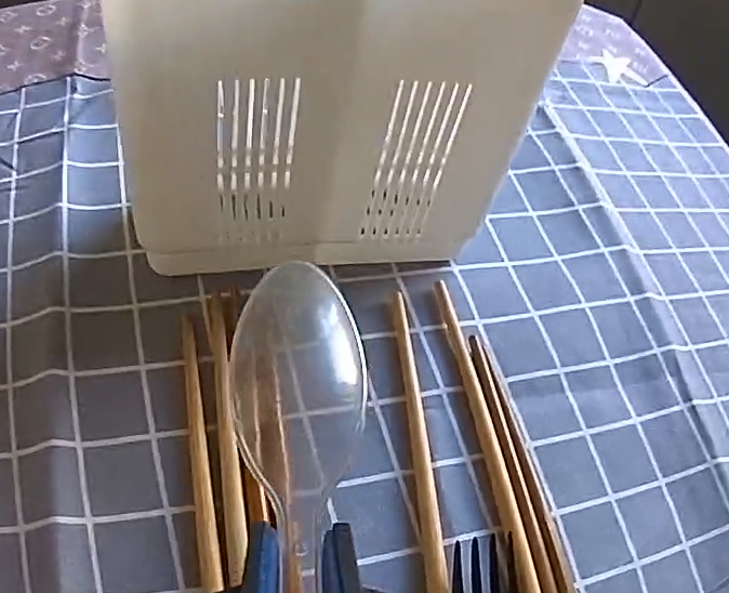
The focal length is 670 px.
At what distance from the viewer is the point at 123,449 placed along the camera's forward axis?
20.9cm

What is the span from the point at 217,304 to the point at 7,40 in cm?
24.2

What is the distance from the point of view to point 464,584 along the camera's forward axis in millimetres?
202

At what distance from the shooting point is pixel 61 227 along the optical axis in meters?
0.258

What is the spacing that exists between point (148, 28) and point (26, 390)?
13.5cm

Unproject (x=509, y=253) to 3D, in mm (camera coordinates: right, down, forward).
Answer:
(65, -20, 294)

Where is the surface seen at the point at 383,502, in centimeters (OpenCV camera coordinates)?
(0.7, 6.8, 21.5)

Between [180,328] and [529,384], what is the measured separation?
0.445 ft

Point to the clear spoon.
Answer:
(300,367)

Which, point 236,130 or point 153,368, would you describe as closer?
point 236,130

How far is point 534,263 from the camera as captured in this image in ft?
0.961

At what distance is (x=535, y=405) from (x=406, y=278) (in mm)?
73

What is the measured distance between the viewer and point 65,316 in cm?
23.4

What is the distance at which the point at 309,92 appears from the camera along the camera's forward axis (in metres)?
0.190

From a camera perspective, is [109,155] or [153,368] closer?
[153,368]

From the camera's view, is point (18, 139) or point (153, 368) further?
point (18, 139)

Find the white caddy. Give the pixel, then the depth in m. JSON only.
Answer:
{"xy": [335, 53], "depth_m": 0.180}

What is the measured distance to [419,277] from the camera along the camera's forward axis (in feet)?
0.902

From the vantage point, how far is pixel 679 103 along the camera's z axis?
41.0cm
